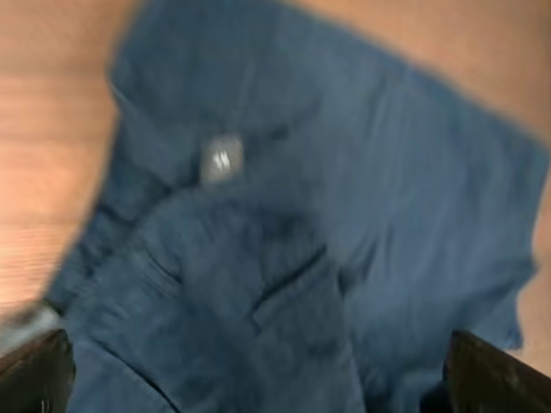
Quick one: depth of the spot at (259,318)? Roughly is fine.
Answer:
Roughly 0.25 meters from the viewpoint.
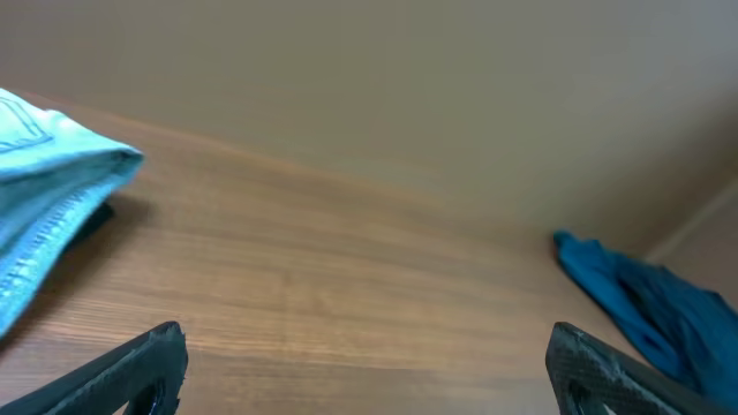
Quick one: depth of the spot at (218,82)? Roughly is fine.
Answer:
Roughly 0.53 meters from the viewpoint.
